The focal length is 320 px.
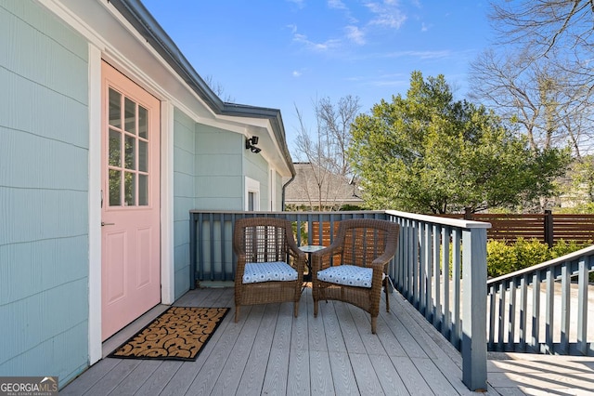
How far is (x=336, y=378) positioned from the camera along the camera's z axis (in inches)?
78.4

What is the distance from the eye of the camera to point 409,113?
359 inches

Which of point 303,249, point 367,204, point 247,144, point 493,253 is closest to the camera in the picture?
point 303,249

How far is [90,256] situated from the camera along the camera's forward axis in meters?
2.16

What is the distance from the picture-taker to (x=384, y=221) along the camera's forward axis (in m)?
3.18

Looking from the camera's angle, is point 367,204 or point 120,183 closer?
point 120,183

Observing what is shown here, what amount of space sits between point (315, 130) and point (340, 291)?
448 inches

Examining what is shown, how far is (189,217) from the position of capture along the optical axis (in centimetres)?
401

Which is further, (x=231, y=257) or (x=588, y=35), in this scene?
(x=588, y=35)

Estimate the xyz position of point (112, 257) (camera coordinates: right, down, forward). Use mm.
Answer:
(-1480, 481, 2561)

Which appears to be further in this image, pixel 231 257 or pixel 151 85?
pixel 231 257

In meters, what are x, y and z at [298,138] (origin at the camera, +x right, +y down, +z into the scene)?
(0.06, -2.56, 13.86)

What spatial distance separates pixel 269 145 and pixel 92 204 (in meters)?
3.65

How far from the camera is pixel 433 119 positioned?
8.31 m

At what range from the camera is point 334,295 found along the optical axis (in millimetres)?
3066

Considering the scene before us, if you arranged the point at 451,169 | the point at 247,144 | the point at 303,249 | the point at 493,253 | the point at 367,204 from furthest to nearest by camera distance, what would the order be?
the point at 367,204 → the point at 451,169 → the point at 493,253 → the point at 247,144 → the point at 303,249

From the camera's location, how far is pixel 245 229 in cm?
346

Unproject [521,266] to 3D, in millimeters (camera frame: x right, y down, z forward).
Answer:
(4590, 1397, 6527)

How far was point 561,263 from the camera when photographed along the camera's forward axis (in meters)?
2.60

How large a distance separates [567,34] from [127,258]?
9000 mm

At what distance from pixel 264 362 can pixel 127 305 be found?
4.63 ft

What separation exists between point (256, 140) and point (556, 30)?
22.3ft

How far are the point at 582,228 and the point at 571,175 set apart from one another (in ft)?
14.9
